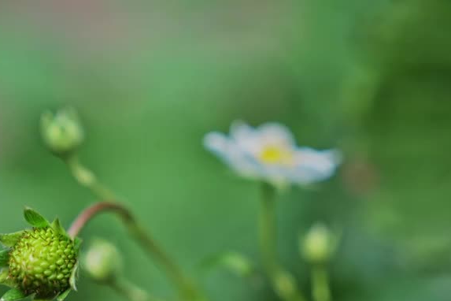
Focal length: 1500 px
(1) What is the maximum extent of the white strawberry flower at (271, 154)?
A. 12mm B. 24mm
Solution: B
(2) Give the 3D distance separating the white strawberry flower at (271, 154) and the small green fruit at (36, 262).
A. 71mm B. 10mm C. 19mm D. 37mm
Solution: A
